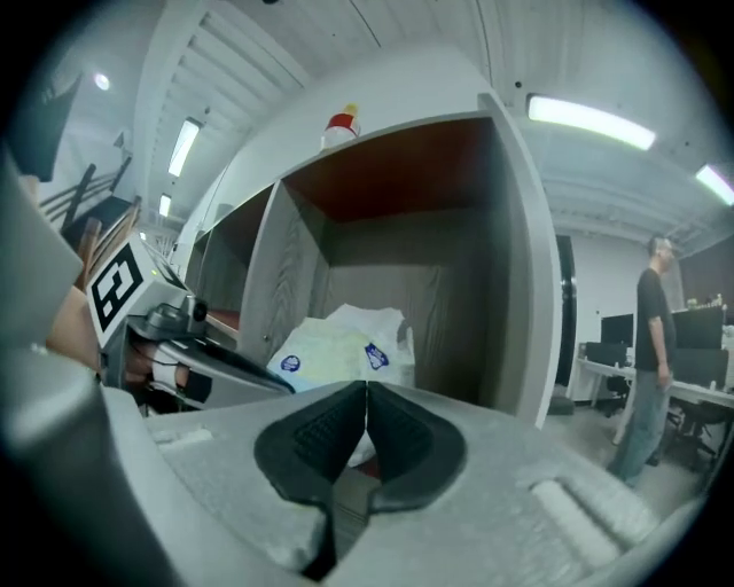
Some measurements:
Is point (364, 202) more remote from the camera than point (342, 440)?
Yes.
What's the distance from my viewpoint to point (419, 421), in mm?
63
What's the as-the-crow-flies distance from point (342, 440) to point (265, 374), in mm?
90
quick check: point (528, 278) or point (388, 209) closer to cam?
point (528, 278)
